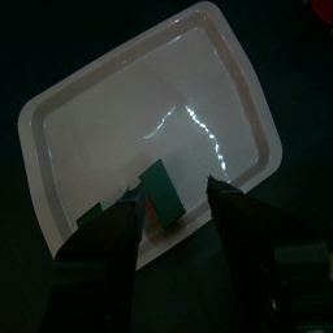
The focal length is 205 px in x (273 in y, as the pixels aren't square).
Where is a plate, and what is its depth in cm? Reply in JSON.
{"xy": [91, 111], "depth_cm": 19.6}
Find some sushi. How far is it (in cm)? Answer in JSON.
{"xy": [161, 195], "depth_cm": 15.1}
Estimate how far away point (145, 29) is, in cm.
21.5
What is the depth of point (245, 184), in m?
0.18
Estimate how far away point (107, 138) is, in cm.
19.2
